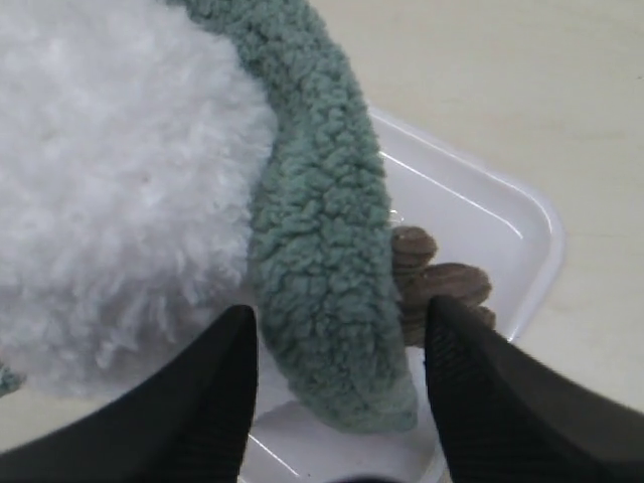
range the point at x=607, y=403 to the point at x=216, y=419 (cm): 6.0
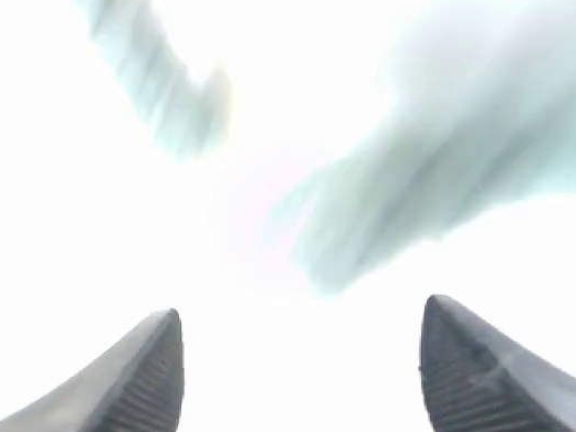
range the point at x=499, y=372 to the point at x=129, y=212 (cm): 12.8
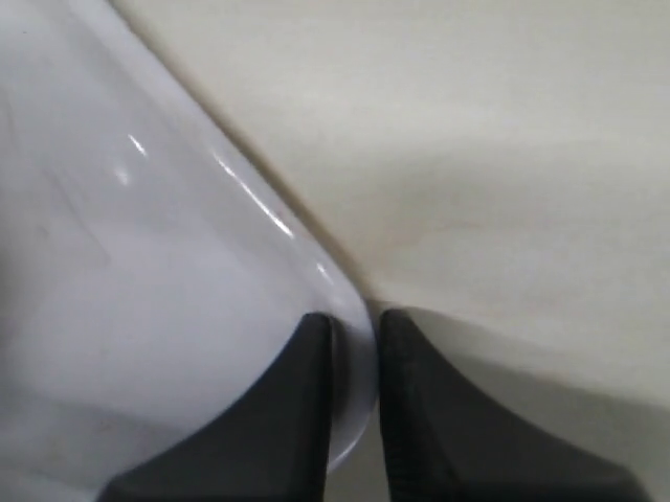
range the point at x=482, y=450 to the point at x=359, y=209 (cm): 7.0
